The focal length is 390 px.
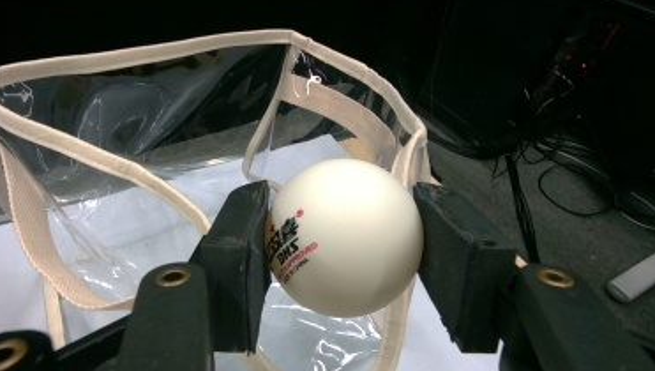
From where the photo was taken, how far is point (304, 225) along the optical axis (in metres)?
0.086

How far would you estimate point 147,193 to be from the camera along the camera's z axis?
0.413m

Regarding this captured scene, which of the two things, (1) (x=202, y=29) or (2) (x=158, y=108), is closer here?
(2) (x=158, y=108)

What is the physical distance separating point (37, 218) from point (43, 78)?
3.15 inches

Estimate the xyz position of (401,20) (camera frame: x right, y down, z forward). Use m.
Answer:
(0.239, -0.535, 1.259)

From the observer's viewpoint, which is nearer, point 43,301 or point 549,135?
point 43,301

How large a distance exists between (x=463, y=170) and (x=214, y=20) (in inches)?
41.05

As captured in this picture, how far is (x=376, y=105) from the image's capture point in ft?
0.964

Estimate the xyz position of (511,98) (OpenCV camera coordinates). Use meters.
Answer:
(0.666, -0.318, 1.426)

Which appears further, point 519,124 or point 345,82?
point 519,124

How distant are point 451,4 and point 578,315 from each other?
4.624ft

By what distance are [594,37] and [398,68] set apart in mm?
790

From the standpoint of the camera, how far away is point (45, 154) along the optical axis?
8.37 inches

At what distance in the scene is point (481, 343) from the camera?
76 mm

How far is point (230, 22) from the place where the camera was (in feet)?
3.585

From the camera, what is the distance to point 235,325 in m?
0.074

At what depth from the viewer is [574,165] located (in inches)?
63.07
